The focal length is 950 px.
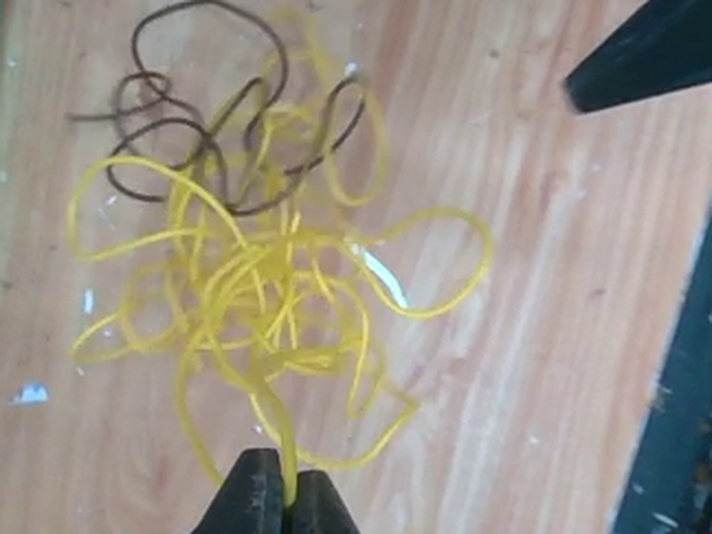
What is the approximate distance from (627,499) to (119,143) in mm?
239

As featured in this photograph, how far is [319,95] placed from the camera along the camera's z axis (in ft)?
1.126

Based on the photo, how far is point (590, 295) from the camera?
1.159 ft

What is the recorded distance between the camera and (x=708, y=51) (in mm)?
153

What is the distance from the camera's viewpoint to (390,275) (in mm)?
350

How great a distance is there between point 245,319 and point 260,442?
0.155ft

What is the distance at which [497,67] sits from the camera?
34.5cm

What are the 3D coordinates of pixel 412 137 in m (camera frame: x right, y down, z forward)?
(0.019, -0.045, 0.346)

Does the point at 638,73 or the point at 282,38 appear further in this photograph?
the point at 282,38

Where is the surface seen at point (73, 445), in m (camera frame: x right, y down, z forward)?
(-0.107, 0.067, 0.350)

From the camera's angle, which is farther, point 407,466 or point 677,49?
point 407,466

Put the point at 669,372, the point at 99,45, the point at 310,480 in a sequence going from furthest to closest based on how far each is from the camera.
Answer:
the point at 669,372
the point at 99,45
the point at 310,480

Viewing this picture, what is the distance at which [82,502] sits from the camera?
0.352 meters

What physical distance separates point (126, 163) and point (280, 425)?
111 millimetres

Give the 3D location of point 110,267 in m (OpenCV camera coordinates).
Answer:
(-0.090, 0.000, 0.345)

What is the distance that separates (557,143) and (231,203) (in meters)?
0.118

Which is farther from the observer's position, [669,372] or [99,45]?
[669,372]

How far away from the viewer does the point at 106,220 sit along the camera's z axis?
0.343m

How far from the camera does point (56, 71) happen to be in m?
0.338

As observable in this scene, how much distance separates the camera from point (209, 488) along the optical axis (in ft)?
1.160

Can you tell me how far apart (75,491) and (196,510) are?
4.7cm

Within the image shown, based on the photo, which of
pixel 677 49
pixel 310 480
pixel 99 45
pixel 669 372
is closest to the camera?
pixel 310 480

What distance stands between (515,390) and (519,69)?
0.378ft
